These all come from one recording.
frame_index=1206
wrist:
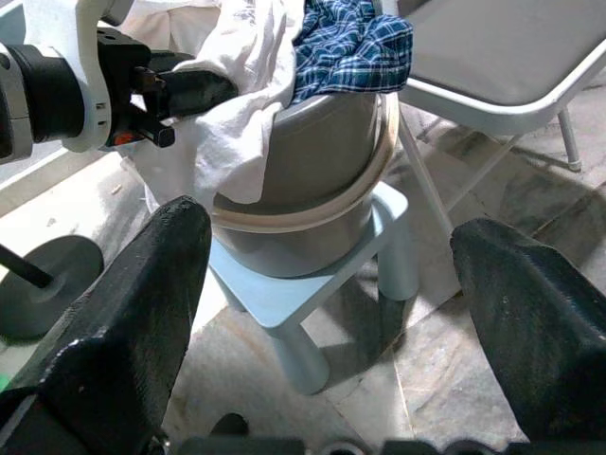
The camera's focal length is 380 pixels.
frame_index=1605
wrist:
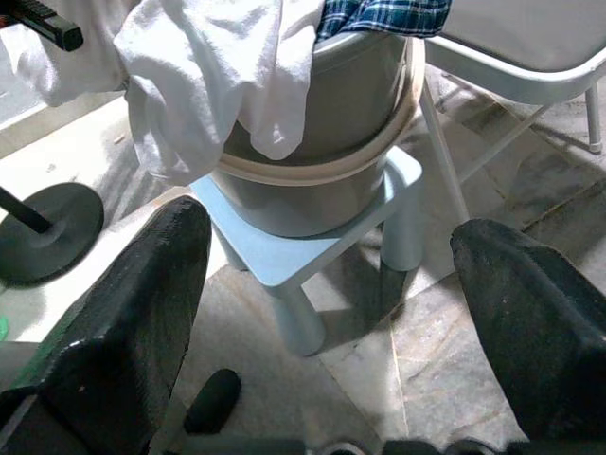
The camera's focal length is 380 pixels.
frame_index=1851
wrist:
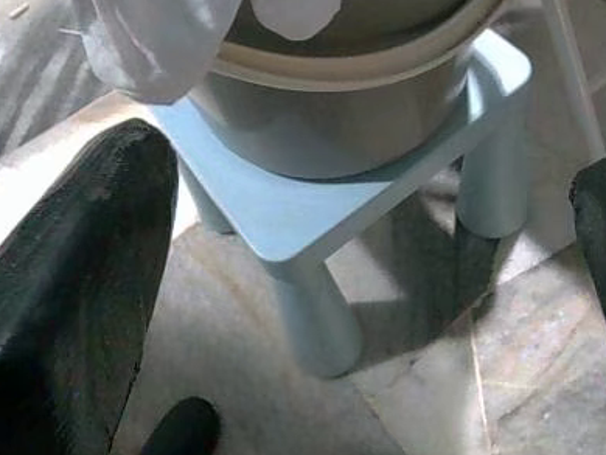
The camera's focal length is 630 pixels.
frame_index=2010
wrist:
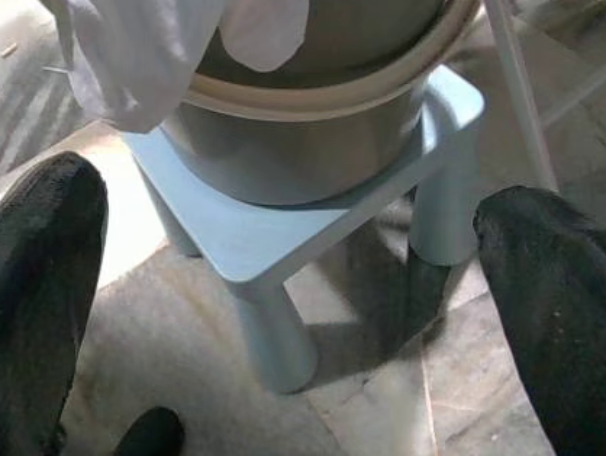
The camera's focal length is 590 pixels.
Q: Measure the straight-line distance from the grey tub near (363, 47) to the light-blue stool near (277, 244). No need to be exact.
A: Roughly 223 millimetres in a straight line.
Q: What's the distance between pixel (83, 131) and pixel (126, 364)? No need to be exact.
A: 428 millimetres
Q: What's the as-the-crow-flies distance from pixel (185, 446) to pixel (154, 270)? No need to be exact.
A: Looks like 247 millimetres.
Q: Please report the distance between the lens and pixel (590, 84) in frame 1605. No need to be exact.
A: Roughly 455 millimetres from the viewpoint.
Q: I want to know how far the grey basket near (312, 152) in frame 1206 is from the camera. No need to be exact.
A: I'd say 331 millimetres.
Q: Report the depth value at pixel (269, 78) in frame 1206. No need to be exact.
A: Close to 305 millimetres.
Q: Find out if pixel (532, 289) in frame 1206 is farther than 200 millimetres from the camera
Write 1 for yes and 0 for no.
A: 0
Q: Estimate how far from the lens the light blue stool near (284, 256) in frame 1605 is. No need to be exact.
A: It's roughly 540 millimetres from the lens.
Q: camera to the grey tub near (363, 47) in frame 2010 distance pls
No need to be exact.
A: It's roughly 333 millimetres from the lens.
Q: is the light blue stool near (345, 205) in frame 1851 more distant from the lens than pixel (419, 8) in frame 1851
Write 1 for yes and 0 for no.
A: 1
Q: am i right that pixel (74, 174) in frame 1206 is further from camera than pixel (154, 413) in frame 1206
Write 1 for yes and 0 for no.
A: 1
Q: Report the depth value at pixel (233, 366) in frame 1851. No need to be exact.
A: Roughly 773 millimetres from the viewpoint.
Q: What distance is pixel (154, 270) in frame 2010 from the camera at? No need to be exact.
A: Looks like 838 millimetres.
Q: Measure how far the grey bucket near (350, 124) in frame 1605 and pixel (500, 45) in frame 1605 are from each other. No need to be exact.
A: They're about 300 millimetres apart.
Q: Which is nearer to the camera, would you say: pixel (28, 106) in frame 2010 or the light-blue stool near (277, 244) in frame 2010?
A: Pretty sure it's the light-blue stool near (277, 244) in frame 2010.
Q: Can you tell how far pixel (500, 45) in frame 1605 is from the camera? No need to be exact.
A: 494 millimetres, roughly.
